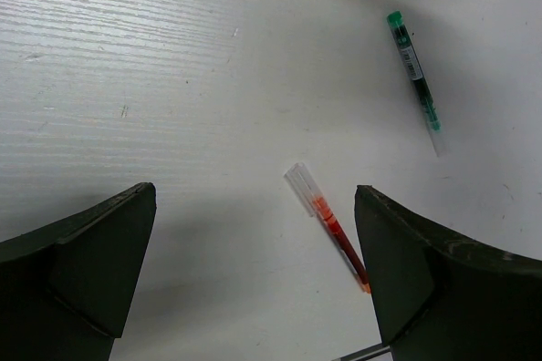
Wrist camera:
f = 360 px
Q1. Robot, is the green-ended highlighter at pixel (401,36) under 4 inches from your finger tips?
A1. no

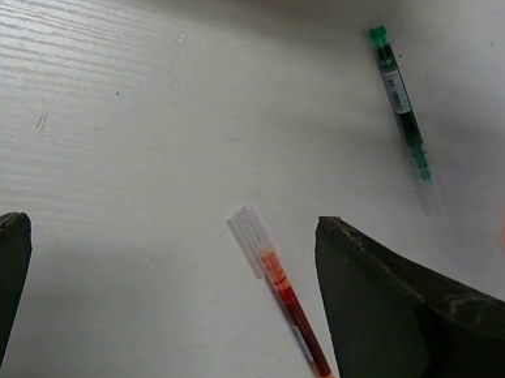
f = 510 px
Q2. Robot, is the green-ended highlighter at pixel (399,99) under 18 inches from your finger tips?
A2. yes

